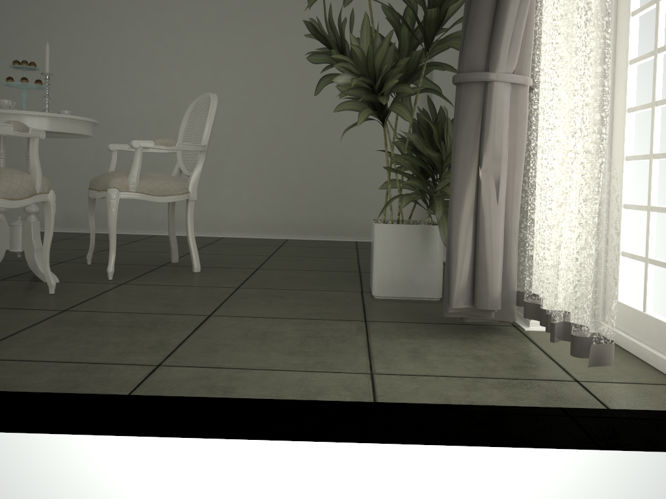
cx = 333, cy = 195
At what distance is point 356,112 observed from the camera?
520 centimetres

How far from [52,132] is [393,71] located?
1.69 meters

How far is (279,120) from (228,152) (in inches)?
21.7

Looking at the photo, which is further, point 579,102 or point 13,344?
point 13,344

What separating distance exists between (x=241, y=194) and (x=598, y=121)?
4011 mm

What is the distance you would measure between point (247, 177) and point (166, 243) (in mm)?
992

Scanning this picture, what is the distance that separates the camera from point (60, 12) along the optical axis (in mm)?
5248

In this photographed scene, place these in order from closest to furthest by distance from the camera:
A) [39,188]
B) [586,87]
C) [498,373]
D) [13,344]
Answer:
[586,87] < [498,373] < [13,344] < [39,188]

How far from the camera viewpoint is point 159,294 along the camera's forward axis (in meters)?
2.66

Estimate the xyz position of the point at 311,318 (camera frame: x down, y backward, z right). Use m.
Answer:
(0.49, -2.29, -0.08)

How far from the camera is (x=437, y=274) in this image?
8.80 ft

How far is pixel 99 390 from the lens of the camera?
4.80 ft

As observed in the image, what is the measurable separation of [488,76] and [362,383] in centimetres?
111

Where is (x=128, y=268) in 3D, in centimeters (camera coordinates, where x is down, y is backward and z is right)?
(43, -335, -119)

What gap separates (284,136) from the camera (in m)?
5.22

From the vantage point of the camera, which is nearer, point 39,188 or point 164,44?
point 39,188

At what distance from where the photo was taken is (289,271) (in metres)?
3.42

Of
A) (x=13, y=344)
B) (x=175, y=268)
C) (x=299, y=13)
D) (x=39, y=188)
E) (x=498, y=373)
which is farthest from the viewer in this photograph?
(x=299, y=13)

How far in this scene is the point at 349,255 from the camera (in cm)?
420

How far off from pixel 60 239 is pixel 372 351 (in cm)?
370

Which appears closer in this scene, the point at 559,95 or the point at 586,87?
the point at 586,87

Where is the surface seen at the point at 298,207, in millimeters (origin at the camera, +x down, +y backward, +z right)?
(112, -5236, -311)

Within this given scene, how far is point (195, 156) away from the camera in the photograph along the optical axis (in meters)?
3.43
